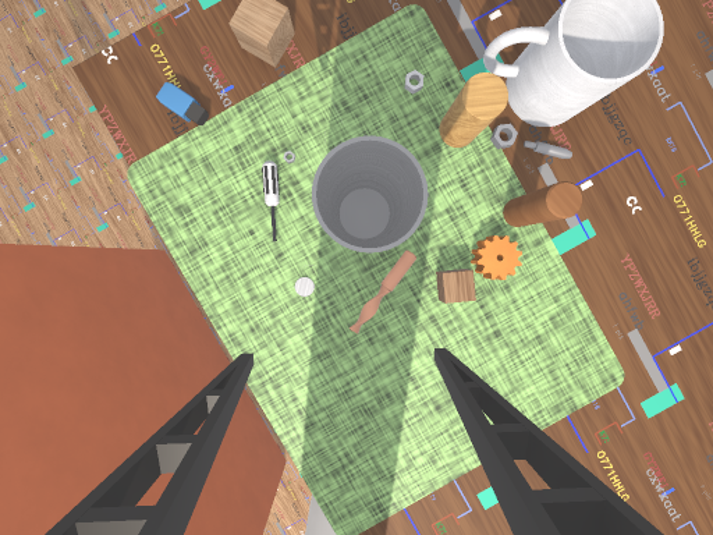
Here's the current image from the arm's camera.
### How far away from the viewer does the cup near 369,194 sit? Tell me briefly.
Somewhere near 35.1 cm.

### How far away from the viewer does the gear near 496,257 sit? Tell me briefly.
Somewhere near 33.8 cm.

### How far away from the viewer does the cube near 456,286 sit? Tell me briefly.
Somewhere near 33.1 cm.

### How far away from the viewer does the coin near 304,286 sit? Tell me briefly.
Somewhere near 35.5 cm.

